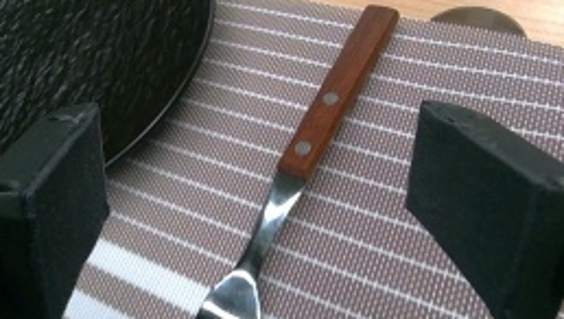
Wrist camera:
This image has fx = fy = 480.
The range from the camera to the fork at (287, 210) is 18.2 centimetres.
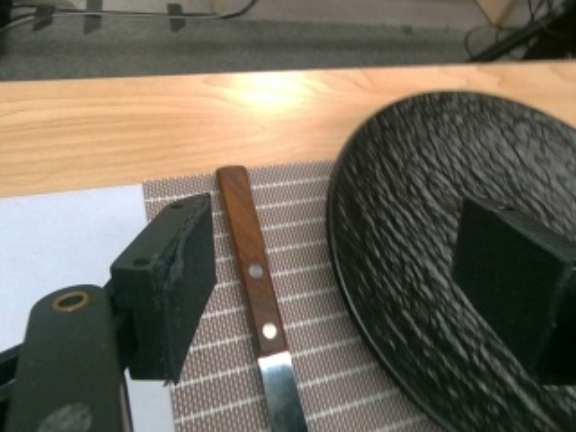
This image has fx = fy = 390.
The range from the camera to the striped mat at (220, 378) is 16.1 centimetres.
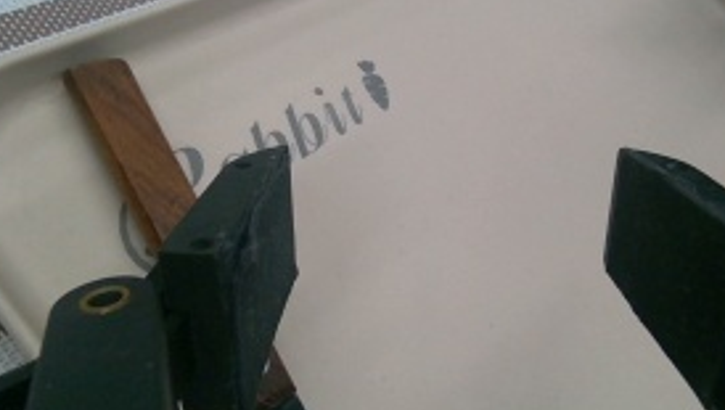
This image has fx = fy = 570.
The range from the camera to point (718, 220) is 7.5 centimetres.
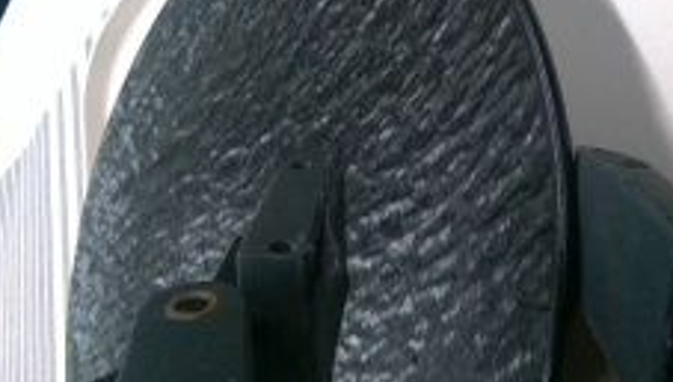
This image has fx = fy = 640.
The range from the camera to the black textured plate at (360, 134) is 15.5 centimetres.
